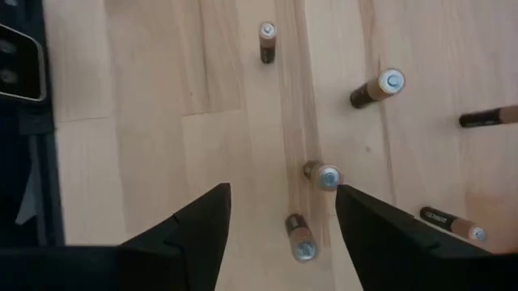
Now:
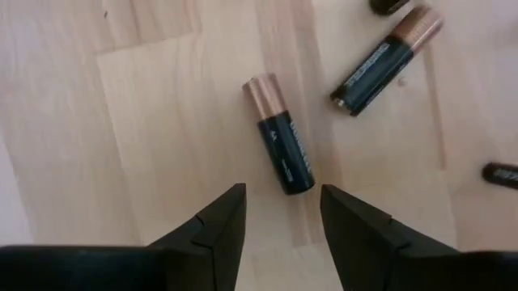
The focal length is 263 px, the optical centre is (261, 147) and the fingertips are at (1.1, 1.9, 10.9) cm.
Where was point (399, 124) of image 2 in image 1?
[365, 177]
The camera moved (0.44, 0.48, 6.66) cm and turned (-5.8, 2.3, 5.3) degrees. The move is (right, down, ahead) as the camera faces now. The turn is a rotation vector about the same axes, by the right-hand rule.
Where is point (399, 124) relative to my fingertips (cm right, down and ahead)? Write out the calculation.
Same point in image 1: (365, 177)
Lens distortion: small
Without the rotation = (365, 177) rotated by (5.8, -2.3, -5.3) degrees = (354, 141)
Shift in x = 354 - 399 = -45 px
Pixels from centre = 354 - 261 = 93 px
Depth = (focal length * move right - pixels from centre * move ahead) / shift = (263 * 0.44 - 93 * 6.66) / (-45) = (115.72 - 619.38) / (-45) = -503.66 / (-45) = 11.2 cm
Right of the camera = (x - centre x) * depth / focal length = (399 - 261) * 11.2 / 263 = 5.9 cm
Down from the camera = (y - centre y) * depth / focal length = (124 - 147) * 11.2 / 263 = -1.0 cm
From the fingertips = (right, down, depth) - fingertips = (5.9, -1.0, 11.2) - (1.1, 1.9, 10.9) = (4.8, -2.9, 0.3) cm
Is that point where the fingertips would close? no
